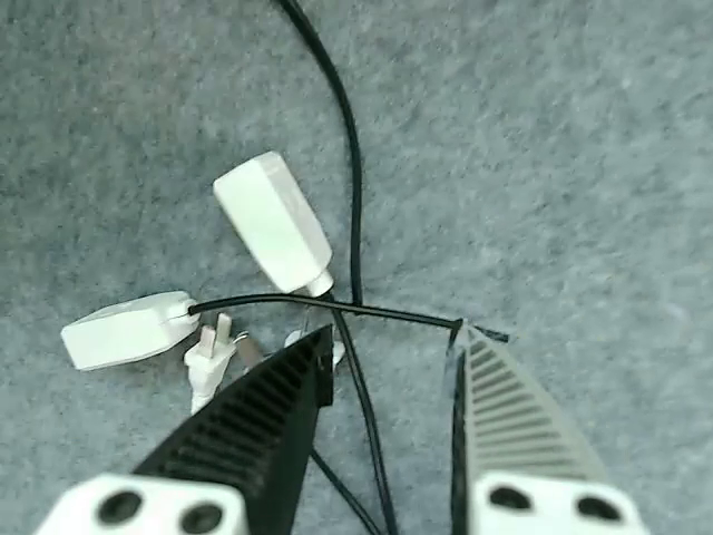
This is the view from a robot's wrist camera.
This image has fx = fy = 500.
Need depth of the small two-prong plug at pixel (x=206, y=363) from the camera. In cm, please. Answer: Somewhere near 20.6cm.
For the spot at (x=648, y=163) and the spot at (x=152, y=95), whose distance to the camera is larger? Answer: The spot at (x=152, y=95) lies farther out.
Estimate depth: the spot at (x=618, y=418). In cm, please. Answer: 20.0cm, roughly.
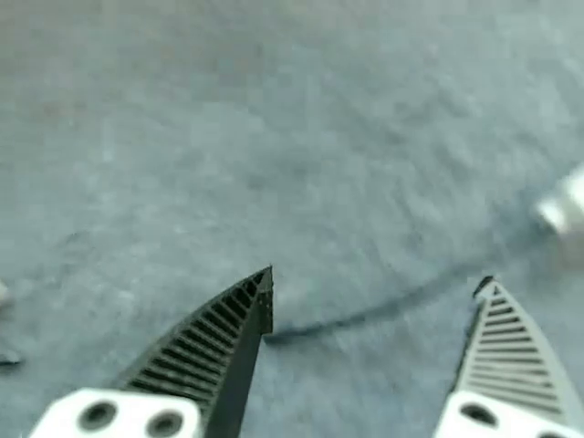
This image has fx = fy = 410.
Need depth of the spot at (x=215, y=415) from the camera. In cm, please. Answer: Somewhere near 8.0cm.
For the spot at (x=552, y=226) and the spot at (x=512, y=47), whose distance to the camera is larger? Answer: The spot at (x=512, y=47) lies farther out.
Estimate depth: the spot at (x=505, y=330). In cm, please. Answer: 9.9cm, roughly.
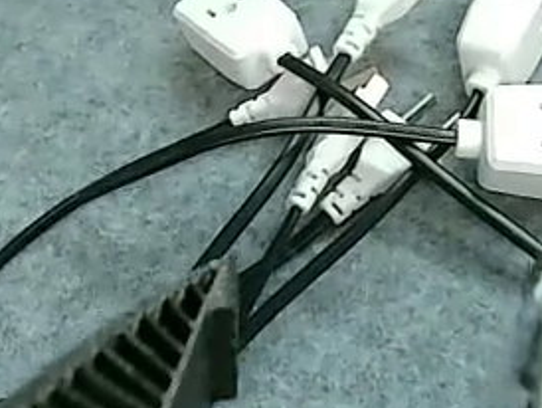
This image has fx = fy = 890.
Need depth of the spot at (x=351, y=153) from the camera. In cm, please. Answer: Somewhere near 27.7cm.
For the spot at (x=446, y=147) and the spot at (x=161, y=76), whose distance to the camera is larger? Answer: The spot at (x=161, y=76) lies farther out.
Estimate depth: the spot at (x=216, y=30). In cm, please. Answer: 30.2cm, roughly.
